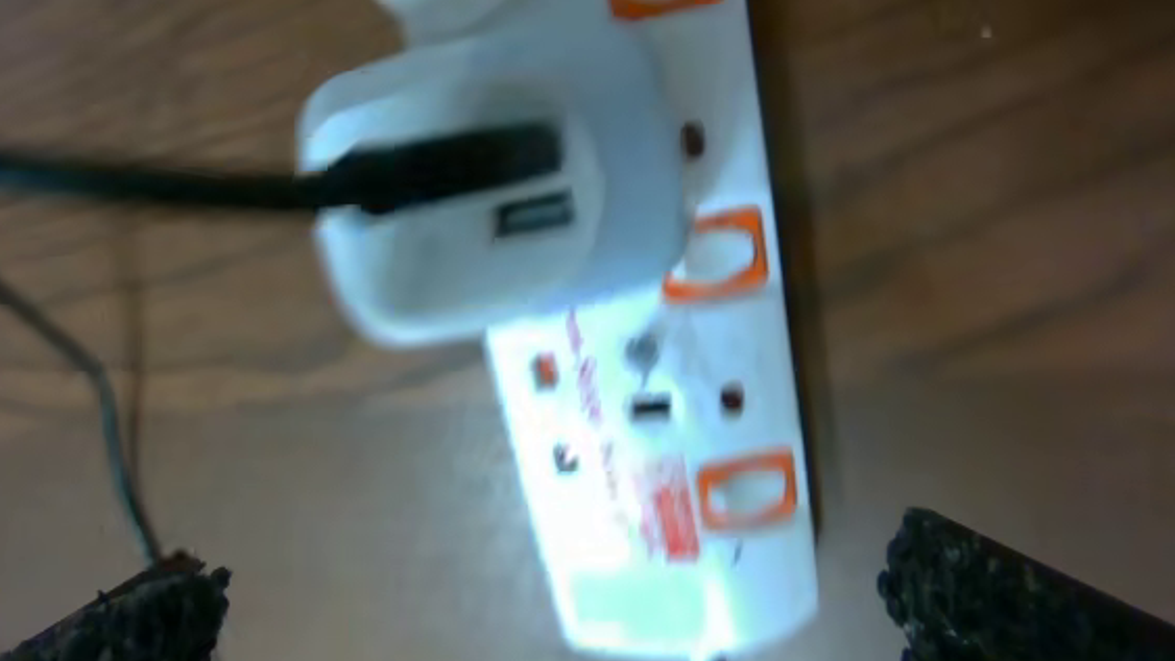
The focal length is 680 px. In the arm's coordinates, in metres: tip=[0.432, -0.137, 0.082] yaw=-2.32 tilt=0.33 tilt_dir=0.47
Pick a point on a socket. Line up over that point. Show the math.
Socket: at (664, 407)
Spot straight below the gripper: (608, 415)
Offset right in the picture: about 0.013 m
Offset up in the picture: about 0.004 m
Picture right, in the arm's axes = (cos(yaw), sin(yaw)) = (cos(-2.32), sin(-2.32)) = (-0.681, -0.732)
Picture up, in the arm's axes = (-sin(yaw), cos(yaw)) = (0.732, -0.681)
Move = offset right * picture right + offset up * picture up = 0.013 * (-0.681, -0.732) + 0.004 * (0.732, -0.681) = (-0.006, -0.012) m
Goal = tip + move = (0.432, -0.137) + (-0.006, -0.012) = (0.426, -0.149) m
Length of the move = sqrt((-0.006)^2 + (-0.012)^2) = 0.013 m
Lined up before the move (within 0.02 m)? 0.013 < 0.02, so yes
